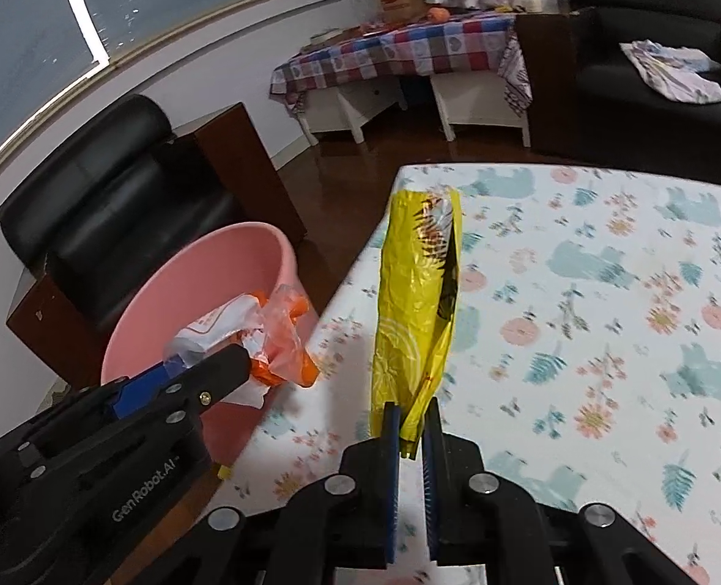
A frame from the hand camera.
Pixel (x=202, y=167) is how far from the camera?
about 1014 mm
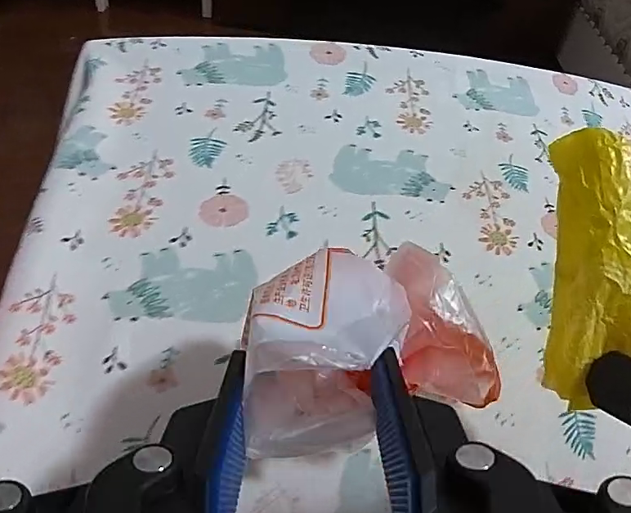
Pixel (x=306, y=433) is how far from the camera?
about 129 mm
